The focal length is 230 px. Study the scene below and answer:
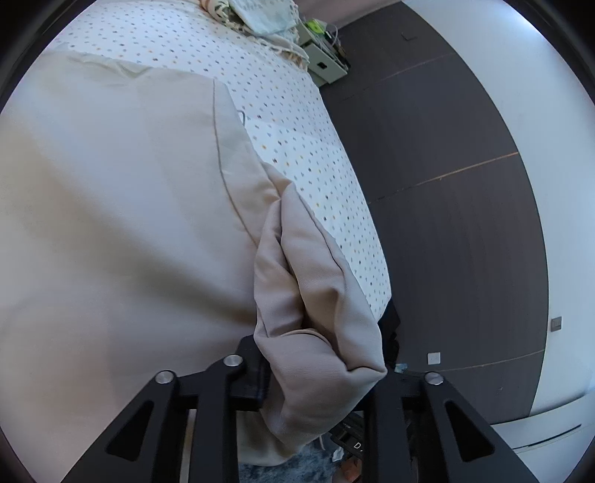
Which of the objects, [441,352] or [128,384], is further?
[441,352]

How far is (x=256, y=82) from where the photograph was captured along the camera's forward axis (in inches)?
11.62

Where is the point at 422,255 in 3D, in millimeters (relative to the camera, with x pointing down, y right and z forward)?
(-15, 674, 1116)

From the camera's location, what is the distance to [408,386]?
65 millimetres

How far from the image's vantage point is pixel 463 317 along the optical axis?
101.0 centimetres

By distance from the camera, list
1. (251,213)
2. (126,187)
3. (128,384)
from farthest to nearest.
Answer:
(251,213) → (126,187) → (128,384)

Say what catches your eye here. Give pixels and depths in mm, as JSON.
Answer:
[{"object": "big beige garment", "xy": [123, 230], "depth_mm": 107}]

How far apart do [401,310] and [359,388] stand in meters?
1.358

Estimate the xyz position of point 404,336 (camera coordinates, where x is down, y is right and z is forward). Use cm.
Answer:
(49.0, 66.3, 126.3)

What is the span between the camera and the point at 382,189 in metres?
1.186

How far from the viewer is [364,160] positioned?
1220 mm

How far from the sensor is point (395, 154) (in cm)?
109.5

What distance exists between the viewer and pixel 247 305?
0.152 m

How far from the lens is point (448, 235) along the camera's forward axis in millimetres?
1007

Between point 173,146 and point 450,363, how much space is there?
5.203ft

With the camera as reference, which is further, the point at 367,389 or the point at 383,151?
the point at 383,151

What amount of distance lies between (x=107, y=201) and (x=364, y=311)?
6.10 inches

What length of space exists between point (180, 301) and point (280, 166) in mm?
229
